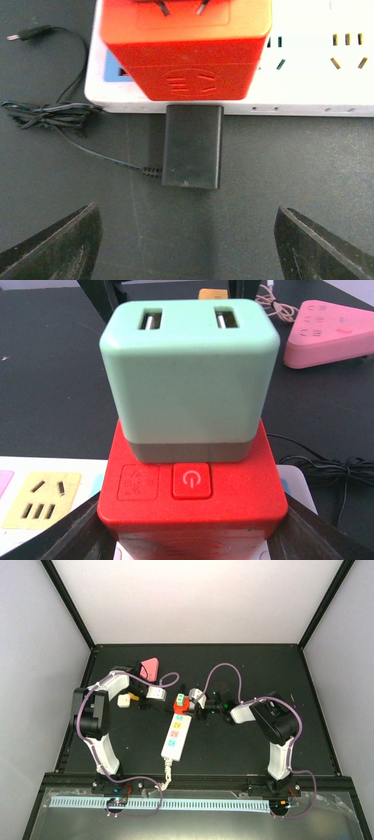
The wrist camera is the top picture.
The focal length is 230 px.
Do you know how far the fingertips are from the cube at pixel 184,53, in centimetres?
About 6.6 centimetres.
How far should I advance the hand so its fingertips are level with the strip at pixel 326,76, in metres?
About 0.054 metres.
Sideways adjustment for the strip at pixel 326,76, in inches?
2.9 inches to the right.
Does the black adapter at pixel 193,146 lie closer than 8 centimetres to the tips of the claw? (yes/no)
Yes.
